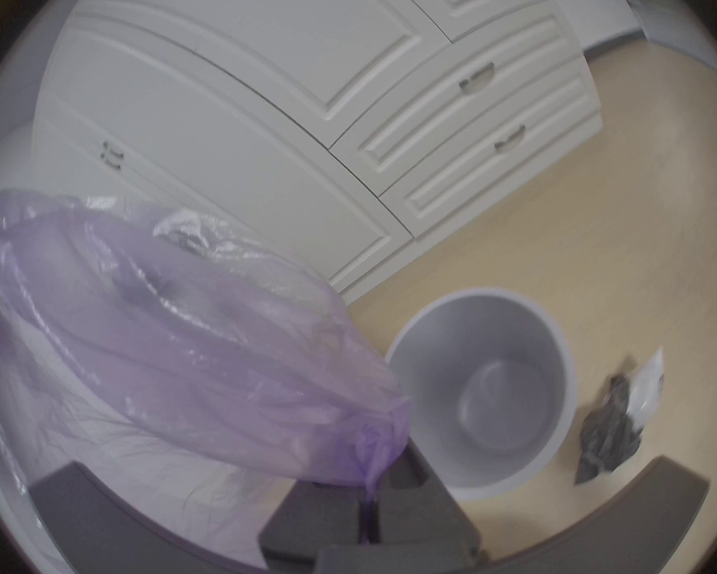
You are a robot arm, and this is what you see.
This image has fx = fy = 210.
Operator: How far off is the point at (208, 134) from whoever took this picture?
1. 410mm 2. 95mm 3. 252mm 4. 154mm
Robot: 1
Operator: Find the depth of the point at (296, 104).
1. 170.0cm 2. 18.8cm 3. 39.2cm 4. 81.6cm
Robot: 3
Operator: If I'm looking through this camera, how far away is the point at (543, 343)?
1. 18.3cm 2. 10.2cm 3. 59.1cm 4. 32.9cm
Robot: 1
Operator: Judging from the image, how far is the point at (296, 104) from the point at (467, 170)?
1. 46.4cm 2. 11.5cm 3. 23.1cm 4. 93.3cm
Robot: 1
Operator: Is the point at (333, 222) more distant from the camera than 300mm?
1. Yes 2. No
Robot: 1
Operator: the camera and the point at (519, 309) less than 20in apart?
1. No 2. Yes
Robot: 2
